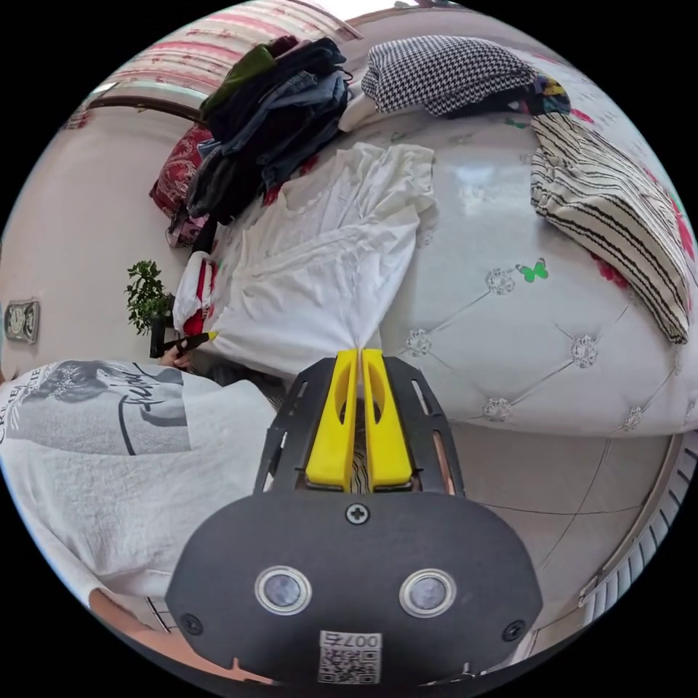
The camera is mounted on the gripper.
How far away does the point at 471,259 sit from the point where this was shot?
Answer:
About 20.7 cm
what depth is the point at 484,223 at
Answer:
About 19.6 cm
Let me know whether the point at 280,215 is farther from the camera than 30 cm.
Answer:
Yes
